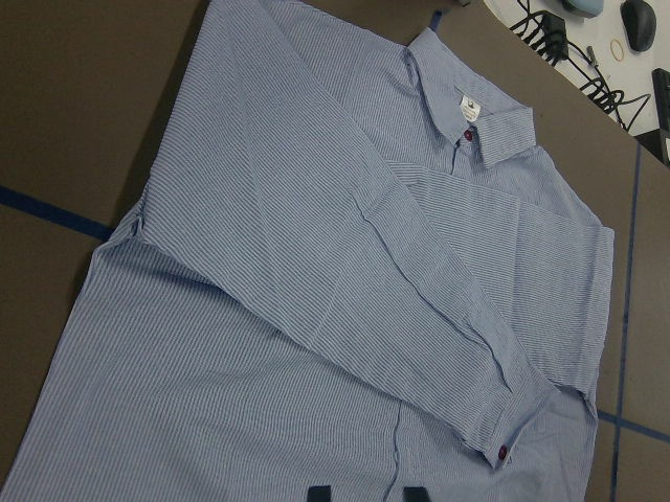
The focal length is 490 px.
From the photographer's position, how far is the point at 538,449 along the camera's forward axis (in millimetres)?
505

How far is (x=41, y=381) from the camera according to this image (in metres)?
0.28

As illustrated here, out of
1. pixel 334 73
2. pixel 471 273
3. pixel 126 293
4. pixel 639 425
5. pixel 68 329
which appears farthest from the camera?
pixel 639 425

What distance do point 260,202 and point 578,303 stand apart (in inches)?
16.05

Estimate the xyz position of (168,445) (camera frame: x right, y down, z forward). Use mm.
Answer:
(-109, 124, 316)

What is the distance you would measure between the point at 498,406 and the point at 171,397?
313mm

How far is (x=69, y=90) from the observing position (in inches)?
12.44

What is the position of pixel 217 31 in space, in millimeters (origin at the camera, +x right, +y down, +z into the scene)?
(-91, -172, 376)

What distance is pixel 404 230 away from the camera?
0.45m

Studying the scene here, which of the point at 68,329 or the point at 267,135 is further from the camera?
the point at 267,135

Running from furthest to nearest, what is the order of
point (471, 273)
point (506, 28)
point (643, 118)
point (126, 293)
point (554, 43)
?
point (643, 118)
point (554, 43)
point (506, 28)
point (471, 273)
point (126, 293)

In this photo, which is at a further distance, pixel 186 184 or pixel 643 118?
pixel 643 118

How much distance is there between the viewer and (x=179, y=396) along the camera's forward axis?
0.32m

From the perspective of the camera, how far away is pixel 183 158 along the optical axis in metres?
0.34

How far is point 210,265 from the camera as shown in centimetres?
33.2

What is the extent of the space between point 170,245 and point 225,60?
0.523 feet

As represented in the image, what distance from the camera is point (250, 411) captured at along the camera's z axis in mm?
347

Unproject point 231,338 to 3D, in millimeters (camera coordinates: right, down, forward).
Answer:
(-74, 60, 347)

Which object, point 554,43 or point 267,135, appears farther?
point 554,43

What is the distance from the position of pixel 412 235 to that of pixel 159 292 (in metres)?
0.23

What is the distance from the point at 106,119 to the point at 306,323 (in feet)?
0.66

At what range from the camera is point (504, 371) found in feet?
1.58

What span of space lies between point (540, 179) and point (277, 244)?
0.36 meters
